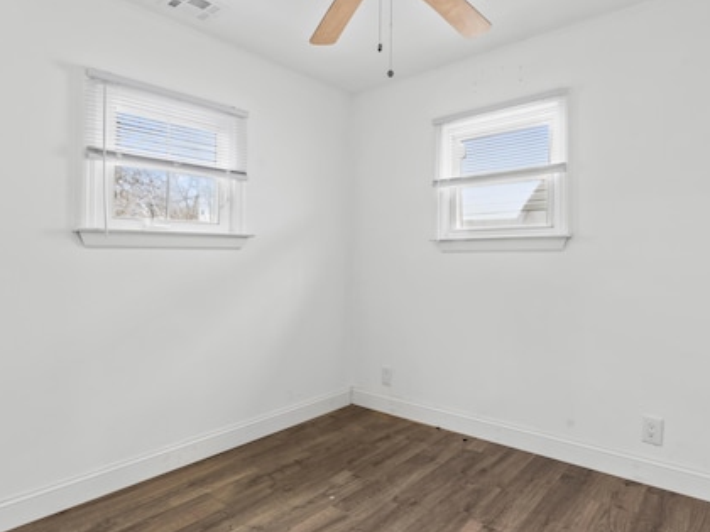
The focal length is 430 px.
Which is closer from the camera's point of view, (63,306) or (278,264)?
(63,306)

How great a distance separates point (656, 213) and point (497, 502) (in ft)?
5.42

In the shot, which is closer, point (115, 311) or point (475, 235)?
point (115, 311)

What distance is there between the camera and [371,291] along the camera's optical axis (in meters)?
3.41

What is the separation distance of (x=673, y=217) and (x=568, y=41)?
1.17 metres

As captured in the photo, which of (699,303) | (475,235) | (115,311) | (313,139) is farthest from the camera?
(313,139)

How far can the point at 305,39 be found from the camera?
8.91 ft

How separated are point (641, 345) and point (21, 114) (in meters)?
3.13

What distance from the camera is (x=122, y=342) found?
2.40m

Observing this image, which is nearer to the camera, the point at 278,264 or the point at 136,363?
the point at 136,363

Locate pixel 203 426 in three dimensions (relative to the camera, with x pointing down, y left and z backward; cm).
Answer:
(95, 87, -268)

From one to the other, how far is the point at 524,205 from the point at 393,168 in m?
1.09

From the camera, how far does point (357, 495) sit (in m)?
2.14

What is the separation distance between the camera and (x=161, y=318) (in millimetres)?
2537

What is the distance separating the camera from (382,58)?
2.89m

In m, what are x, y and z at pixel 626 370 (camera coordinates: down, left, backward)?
(0.56, -1.45, -2.12)

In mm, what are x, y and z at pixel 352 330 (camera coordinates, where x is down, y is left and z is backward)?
(524, -6, -3532)

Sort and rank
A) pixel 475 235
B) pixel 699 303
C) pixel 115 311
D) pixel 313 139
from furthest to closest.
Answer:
pixel 313 139 > pixel 475 235 > pixel 115 311 > pixel 699 303

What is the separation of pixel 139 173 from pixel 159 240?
371mm

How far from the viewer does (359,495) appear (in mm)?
2139

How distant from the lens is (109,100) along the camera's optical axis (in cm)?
236

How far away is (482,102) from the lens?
2745 millimetres

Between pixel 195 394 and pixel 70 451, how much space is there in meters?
0.61
